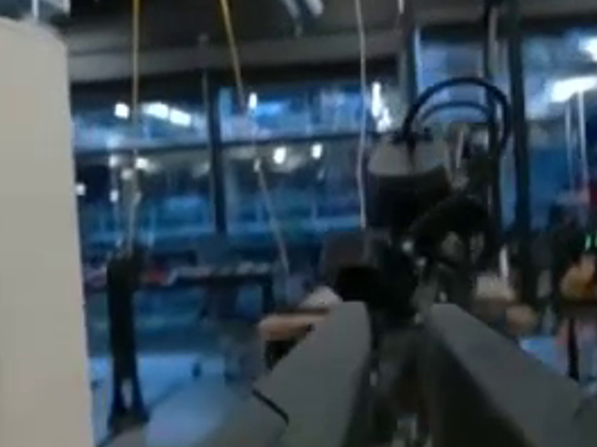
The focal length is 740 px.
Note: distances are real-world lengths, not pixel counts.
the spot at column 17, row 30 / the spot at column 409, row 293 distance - 0.3 m
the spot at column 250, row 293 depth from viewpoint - 4.5 m
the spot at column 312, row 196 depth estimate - 4.5 m
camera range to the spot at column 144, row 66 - 4.6 m
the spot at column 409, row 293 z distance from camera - 0.5 m
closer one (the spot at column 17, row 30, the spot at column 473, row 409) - the spot at column 473, row 409
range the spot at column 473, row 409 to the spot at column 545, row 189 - 4.3 m
